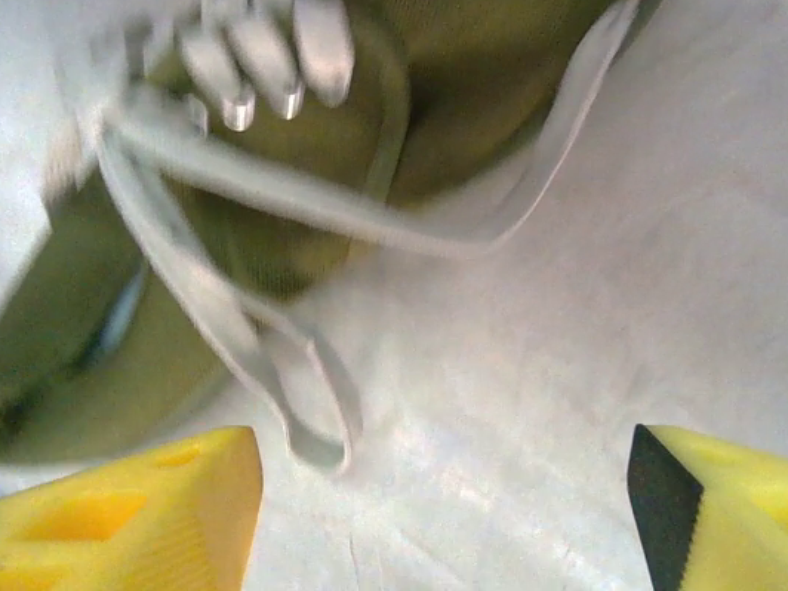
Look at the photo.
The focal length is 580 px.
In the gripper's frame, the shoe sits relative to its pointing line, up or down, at 5.5 centimeters up.
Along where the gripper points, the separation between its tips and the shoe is 8.3 centimeters.
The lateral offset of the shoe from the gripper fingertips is 1.0 centimeters left.
